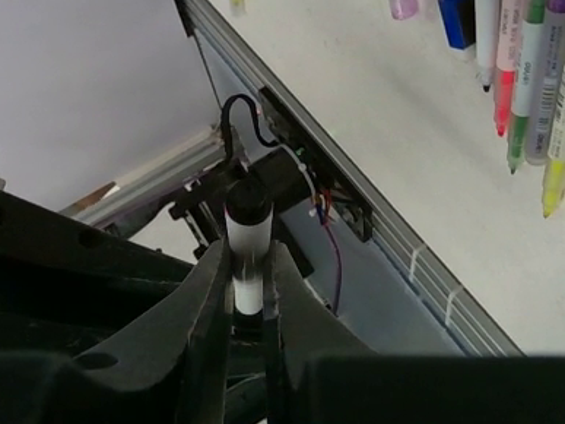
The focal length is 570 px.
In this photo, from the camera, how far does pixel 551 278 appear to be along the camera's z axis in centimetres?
31.7

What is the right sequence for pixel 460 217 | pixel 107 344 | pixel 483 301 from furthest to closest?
pixel 483 301 > pixel 460 217 > pixel 107 344

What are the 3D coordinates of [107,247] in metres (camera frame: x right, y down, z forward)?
(-0.061, 0.012, 0.200)

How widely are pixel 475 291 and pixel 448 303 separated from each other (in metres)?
0.07

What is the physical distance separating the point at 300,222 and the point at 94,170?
0.33 meters

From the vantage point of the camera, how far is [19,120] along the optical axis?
75.2cm

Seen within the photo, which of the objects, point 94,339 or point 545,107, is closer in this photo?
point 94,339

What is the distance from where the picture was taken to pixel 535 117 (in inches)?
9.26

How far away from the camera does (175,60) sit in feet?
2.70

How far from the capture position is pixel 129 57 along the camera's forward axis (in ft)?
2.54

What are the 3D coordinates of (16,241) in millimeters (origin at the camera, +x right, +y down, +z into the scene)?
(-88, 10, 189)

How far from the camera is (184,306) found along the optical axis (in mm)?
98

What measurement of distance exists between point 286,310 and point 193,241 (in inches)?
18.09

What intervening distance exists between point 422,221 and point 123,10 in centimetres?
49.5

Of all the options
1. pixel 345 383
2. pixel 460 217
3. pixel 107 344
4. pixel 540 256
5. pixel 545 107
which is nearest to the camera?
pixel 345 383

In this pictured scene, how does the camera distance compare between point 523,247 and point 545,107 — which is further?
point 523,247

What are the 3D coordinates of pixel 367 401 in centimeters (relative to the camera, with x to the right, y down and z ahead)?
(0.5, 1.1, 3.4)

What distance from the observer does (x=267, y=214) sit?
12.8 centimetres

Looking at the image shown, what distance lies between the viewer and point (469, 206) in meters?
0.35

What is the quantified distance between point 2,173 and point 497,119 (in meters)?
0.73

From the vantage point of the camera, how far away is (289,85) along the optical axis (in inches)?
21.57

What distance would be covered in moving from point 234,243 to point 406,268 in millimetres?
429

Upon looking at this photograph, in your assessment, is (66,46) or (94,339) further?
(66,46)
